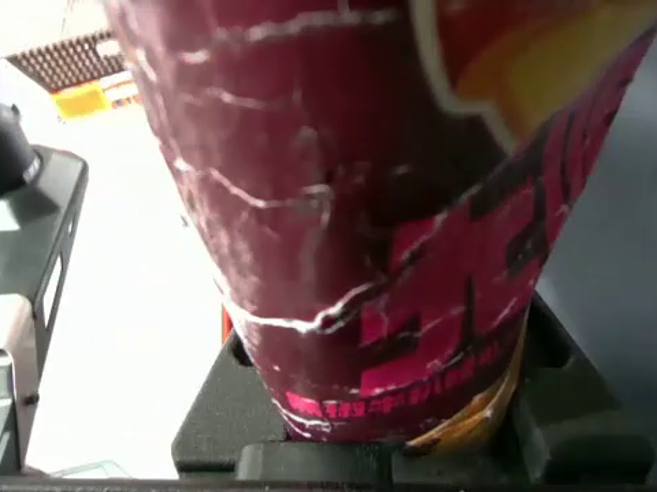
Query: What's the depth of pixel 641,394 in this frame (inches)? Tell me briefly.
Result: 7.0 in or so.
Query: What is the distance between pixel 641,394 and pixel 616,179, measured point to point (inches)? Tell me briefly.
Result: Roughly 5.6 in in a straight line.
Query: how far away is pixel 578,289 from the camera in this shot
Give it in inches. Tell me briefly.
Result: Pixel 578,289 sits about 8.6 in away.
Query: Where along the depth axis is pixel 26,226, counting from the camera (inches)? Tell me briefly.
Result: Roughly 17.0 in from the viewpoint.
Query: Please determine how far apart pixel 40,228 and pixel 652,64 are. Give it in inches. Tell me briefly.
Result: They're about 20.7 in apart.
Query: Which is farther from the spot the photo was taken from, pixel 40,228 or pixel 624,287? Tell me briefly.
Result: Pixel 40,228 is farther.
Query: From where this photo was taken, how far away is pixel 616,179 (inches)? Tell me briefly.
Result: Roughly 10.4 in.
